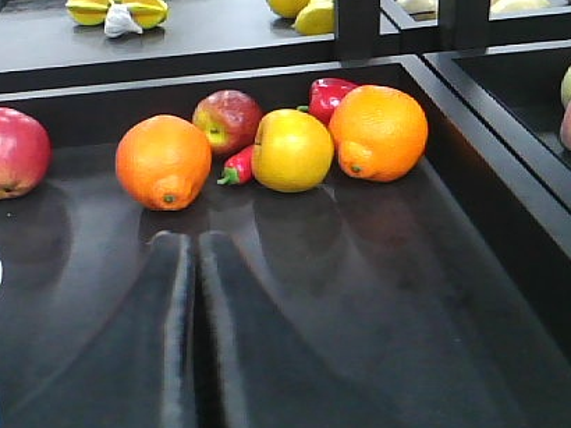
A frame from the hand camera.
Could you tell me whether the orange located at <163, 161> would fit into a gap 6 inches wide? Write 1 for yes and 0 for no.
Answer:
1
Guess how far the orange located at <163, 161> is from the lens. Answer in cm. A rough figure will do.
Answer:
64 centimeters.
